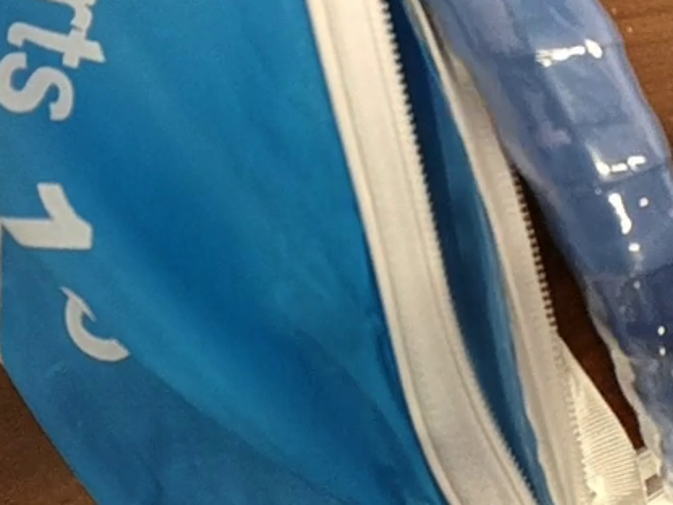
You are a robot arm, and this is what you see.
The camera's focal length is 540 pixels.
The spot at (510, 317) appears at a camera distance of 9 centimeters.
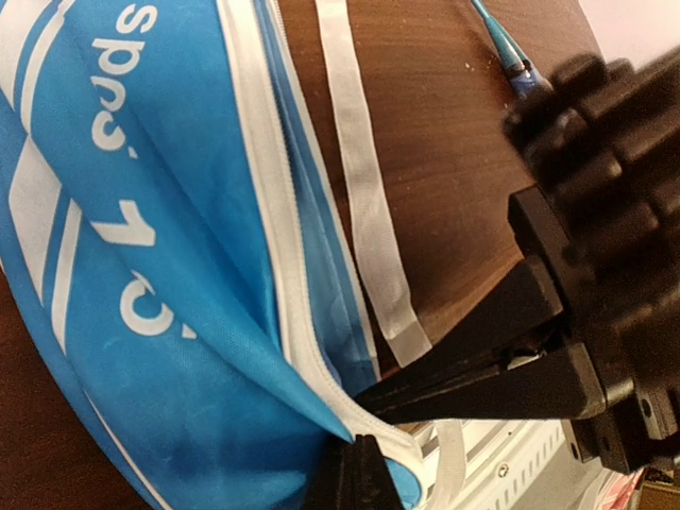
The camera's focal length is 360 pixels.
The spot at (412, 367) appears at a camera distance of 11 centimeters.
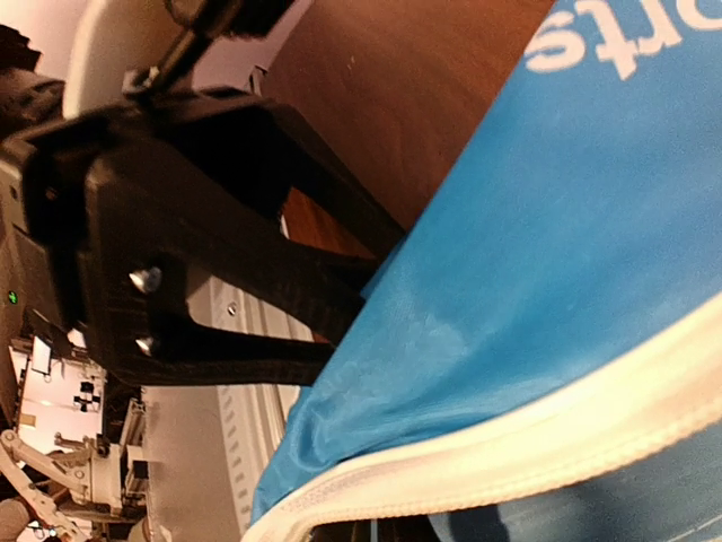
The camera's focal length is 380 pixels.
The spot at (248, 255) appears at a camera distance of 7 centimeters.
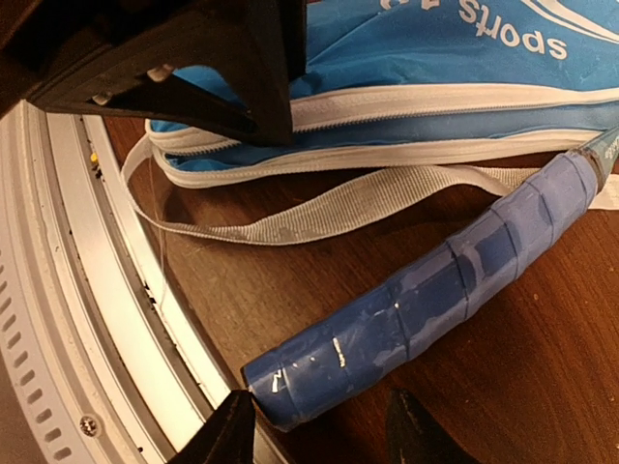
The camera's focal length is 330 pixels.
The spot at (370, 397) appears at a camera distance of 11 centimeters.
